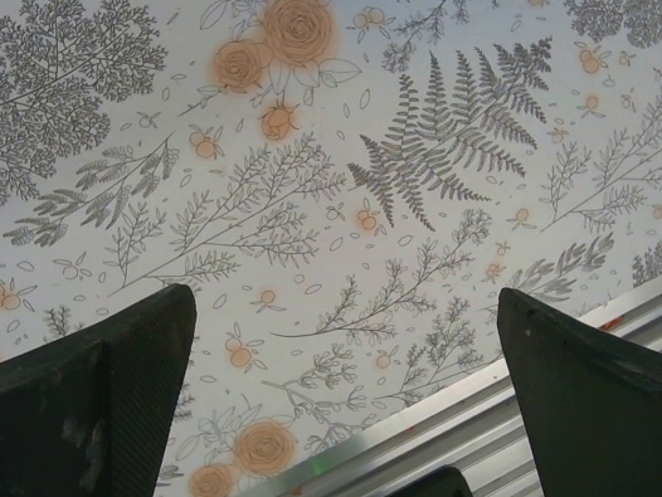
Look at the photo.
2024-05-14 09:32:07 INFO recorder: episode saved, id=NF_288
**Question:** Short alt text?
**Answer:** Gripper over a botanical-print surface

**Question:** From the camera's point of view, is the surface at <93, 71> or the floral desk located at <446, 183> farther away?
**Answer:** floral desk located at <446, 183>

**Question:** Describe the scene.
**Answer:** Two dark gripper fingers reach in over a pale surface printed with line-drawn ferns, leafy sprigs and orange flowers. A ridged, silvery metallic strip runs diagonally along the surface's edge at the lower right. The surface between the fingers has no loose objects on it.

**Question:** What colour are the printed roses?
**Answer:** The printed roses are a soft orange.

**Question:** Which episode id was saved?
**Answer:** NF_288

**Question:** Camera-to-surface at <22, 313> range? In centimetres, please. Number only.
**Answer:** 29.1

